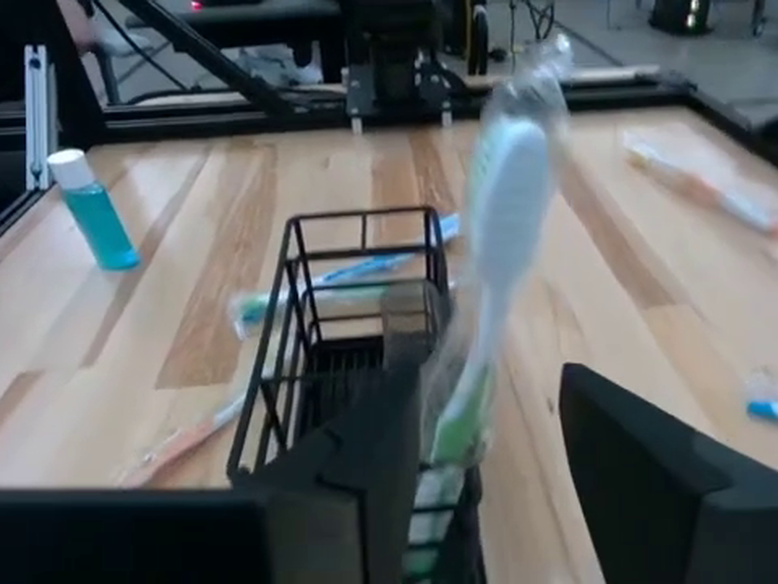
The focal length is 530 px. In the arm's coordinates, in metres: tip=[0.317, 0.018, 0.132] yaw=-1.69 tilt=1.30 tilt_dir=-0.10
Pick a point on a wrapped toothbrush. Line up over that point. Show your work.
Wrapped toothbrush: pixel (493, 211)
Spot straight below the gripper: below the image
Offset right in the image ≈ 0.000 m
Offset up in the image ≈ 0.011 m
Image right, in the arm's axes = (cos(yaw), sin(yaw)) = (cos(-1.69), sin(-1.69)) = (-0.119, -0.993)
Image up, in the arm's axes = (-sin(yaw), cos(yaw)) = (0.993, -0.119)
Move = offset right * image right + offset up * image up = 0.000 * (-0.119, -0.993) + 0.011 * (0.993, -0.119) = (0.011, -0.001) m
Goal = tip + move = (0.317, 0.018) + (0.011, -0.001) = (0.328, 0.017) m
Distance to move = sqrt(0.011^2 + (-0.001)^2) = 0.011 m
Lined up to begin with (within 0.02 m)? 0.011 < 0.02, so yes
